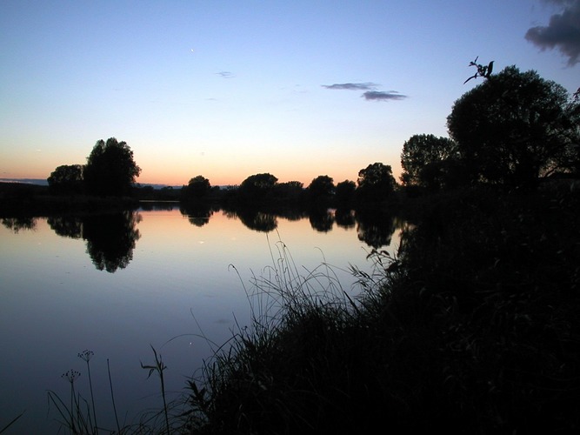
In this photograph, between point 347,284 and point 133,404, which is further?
point 347,284

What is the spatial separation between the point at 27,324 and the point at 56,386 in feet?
9.53

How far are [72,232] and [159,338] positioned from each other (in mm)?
19789

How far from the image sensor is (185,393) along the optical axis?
4648 millimetres

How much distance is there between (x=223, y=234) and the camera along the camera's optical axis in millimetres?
23781

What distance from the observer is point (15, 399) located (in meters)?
4.63

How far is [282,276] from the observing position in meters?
9.60

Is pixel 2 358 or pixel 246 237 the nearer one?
pixel 2 358

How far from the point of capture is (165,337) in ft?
22.2

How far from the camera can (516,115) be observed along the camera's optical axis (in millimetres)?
2189

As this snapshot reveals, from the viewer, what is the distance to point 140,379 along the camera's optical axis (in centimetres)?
524

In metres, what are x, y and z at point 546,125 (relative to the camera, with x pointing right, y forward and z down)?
(1.46, 2.29, -0.52)

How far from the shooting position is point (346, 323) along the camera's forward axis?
3.78 meters

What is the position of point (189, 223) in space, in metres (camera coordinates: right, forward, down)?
(-8.64, 34.38, 0.48)

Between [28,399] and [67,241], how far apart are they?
54.0 ft

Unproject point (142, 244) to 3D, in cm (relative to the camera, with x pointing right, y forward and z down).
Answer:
(-686, 1862, 127)

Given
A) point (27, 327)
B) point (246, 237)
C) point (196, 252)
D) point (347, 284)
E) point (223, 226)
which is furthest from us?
point (223, 226)

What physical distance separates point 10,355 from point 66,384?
151 cm

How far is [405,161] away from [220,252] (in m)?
51.6

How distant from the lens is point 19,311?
8016 millimetres

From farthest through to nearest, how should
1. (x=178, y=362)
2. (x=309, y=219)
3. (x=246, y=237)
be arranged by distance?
(x=309, y=219) > (x=246, y=237) > (x=178, y=362)

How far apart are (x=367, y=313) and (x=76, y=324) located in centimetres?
559

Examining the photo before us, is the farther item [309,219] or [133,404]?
[309,219]
